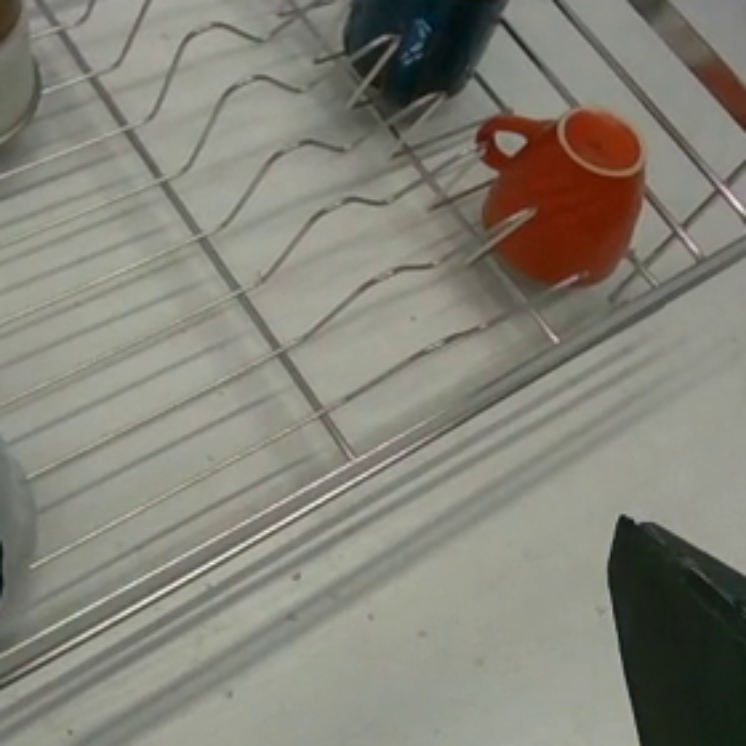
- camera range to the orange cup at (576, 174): 404 millimeters
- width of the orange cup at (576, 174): 64 millimeters
